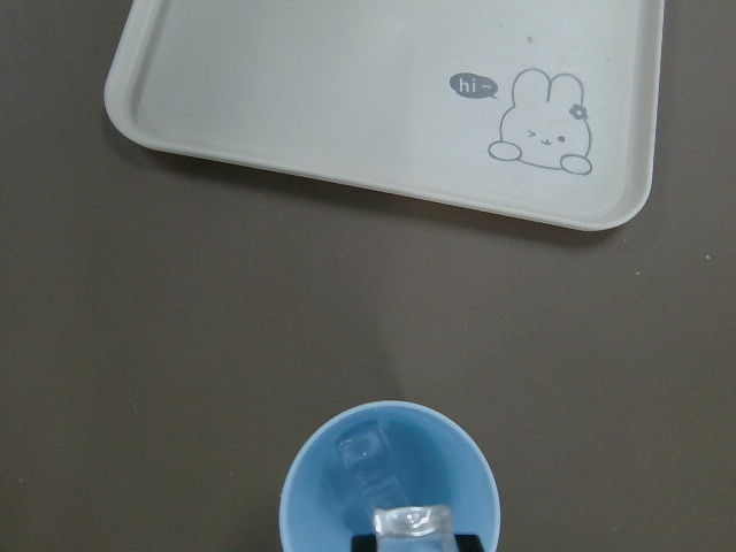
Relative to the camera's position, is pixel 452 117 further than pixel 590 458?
Yes

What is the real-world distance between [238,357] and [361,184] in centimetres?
11.3

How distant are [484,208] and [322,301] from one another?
0.101 metres

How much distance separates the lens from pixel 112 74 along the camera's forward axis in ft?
0.994

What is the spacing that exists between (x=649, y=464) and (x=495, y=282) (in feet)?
0.396

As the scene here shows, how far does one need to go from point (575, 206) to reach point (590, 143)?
0.041 metres

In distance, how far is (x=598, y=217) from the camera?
29.7 cm

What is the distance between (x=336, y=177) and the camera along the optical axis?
0.291m

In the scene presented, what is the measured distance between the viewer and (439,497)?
9.07 inches

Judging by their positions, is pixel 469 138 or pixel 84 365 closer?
pixel 84 365

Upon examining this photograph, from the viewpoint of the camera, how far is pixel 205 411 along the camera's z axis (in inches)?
10.66

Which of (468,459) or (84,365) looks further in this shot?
(84,365)

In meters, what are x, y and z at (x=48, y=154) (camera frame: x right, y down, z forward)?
(-0.180, -0.067, 0.298)

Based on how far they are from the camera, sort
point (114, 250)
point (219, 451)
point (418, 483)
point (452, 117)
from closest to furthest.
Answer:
point (418, 483) → point (219, 451) → point (114, 250) → point (452, 117)

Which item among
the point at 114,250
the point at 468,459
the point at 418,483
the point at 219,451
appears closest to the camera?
the point at 468,459

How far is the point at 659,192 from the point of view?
304 millimetres

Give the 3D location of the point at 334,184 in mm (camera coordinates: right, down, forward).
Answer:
(-20, -51, 299)

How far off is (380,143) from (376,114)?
1.8cm

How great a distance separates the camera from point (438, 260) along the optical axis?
11.48 inches

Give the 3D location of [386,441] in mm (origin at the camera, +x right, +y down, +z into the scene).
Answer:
(8, 78, 248)

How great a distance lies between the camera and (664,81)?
12.59 inches

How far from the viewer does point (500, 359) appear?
0.922 feet

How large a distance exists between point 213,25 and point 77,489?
0.266 metres
